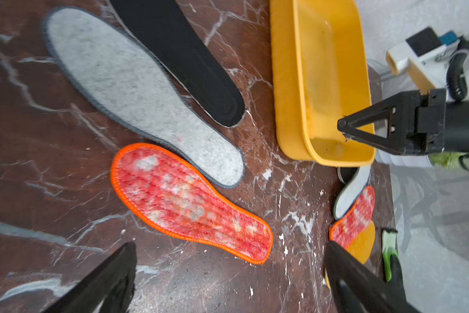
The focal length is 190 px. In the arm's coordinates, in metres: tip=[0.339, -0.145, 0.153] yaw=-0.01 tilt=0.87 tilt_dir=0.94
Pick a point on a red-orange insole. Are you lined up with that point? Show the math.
Red-orange insole: at (191, 202)
Where the gripper would land if it went straight down: (162, 217)
Offset right in the picture ~ 0.033 m
Offset up in the picture ~ 0.013 m
Picture right, in the arm's axes = (cos(yaw), sin(yaw)) = (cos(-0.01), sin(-0.01)) = (1.000, -0.010)
Picture up, in the arm's axes = (-sin(yaw), cos(yaw)) = (0.010, 1.000)
Move = offset right * picture right + offset up * picture up = 0.033 * (1.000, -0.010) + 0.013 * (0.010, 1.000) = (0.033, 0.013) m
New position = tip + move = (0.339, -0.145) + (0.033, 0.013) = (0.372, -0.132) m
Distance to move = sqrt(0.033**2 + 0.013**2) = 0.035 m
Lined up (within 0.02 m)? 0.035 >= 0.02, so no
